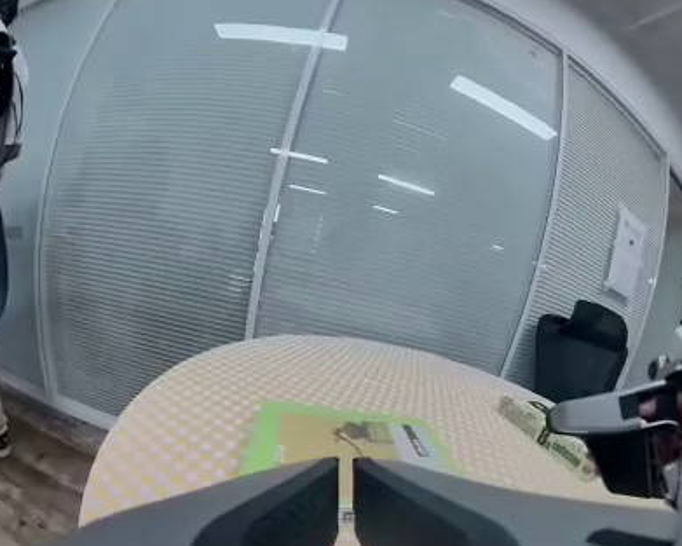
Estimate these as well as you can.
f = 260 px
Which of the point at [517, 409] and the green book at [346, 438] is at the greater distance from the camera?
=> point at [517, 409]
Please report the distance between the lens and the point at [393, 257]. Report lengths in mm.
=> 952
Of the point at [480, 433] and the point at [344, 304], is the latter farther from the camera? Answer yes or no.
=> Yes.
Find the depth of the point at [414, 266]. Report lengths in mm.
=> 961
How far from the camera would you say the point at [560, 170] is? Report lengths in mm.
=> 992
